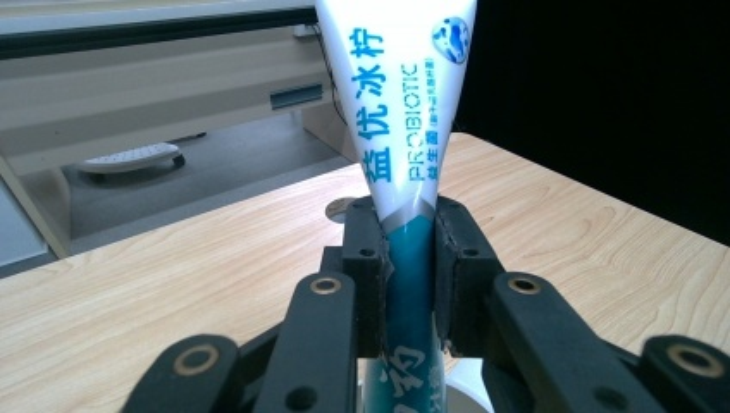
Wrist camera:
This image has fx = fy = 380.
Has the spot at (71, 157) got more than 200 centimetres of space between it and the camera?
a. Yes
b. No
b
